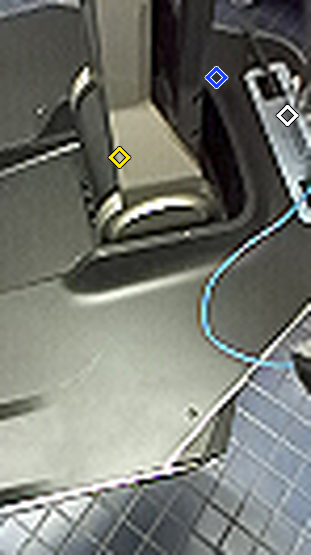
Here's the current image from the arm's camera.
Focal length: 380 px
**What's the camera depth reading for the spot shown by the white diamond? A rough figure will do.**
0.47 meters

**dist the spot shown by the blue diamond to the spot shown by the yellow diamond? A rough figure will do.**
0.28 meters

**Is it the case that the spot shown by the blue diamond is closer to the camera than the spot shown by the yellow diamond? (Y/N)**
N

